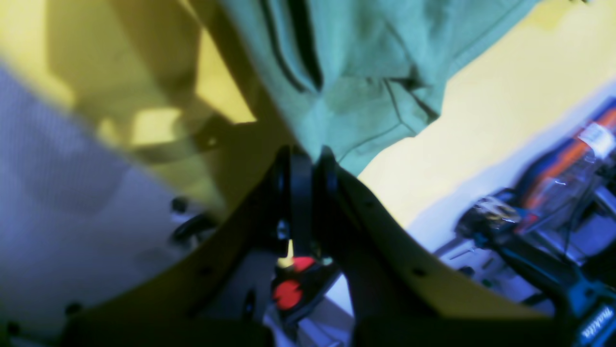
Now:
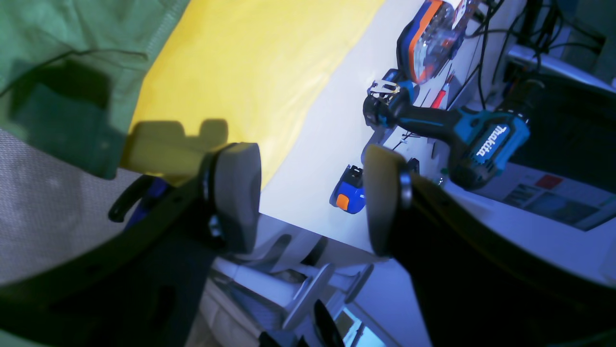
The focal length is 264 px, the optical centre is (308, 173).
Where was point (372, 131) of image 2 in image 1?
[453, 237]
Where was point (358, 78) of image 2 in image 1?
[474, 189]
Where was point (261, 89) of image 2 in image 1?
[396, 186]
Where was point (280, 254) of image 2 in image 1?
hidden
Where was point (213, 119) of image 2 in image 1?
hidden
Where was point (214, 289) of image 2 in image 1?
hidden
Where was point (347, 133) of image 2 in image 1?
[432, 234]
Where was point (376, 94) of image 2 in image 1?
[482, 210]
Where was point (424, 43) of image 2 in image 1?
[555, 178]
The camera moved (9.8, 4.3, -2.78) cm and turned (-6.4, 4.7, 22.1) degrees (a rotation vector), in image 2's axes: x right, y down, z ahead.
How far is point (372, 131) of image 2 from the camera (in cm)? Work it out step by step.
In image 1: (453, 237)
Lens distortion: small
Corrected for the turn = (453, 237) rotated by (6.4, -4.7, -22.1) degrees = (432, 153)
Shift in x = 432 - 372 = 60 px
Pixels from centre = 432 - 308 = 124 px
Depth = (focal length * move right - pixels from centre * move ahead) / shift = (264 * 9.8 - 124 * (-2.78)) / 60 = (2587.2 - (-344.72)) / 60 = 2931.92 / 60 = 48.9 cm
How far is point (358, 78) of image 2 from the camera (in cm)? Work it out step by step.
In image 1: (474, 189)
Lens distortion: small
Corrected for the turn = (474, 189) rotated by (6.4, -4.7, -22.1) degrees = (436, 103)
Shift in x = 436 - 358 = 78 px
Pixels from centre = 436 - 308 = 128 px
Depth = (focal length * move right - pixels from centre * move ahead) / shift = (264 * 9.8 - 128 * (-2.78)) / 78 = (2587.2 - (-355.84)) / 78 = 2943.04 / 78 = 37.7 cm
